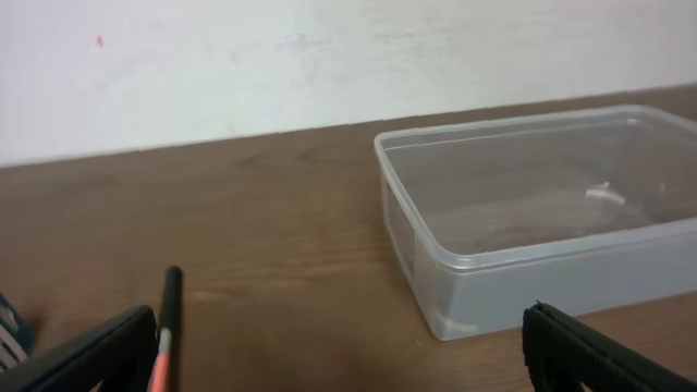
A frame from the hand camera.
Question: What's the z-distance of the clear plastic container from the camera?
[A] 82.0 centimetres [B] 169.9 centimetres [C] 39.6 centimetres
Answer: [C]

